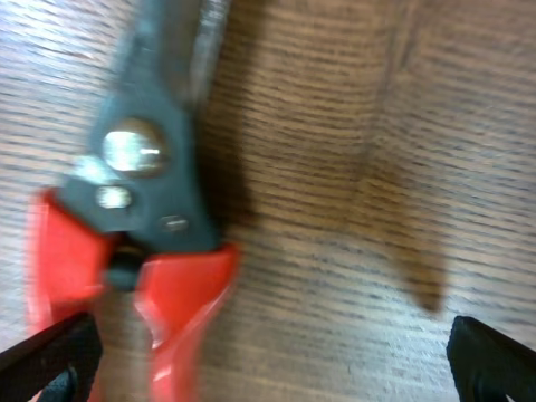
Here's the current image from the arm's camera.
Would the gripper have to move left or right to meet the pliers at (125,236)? left
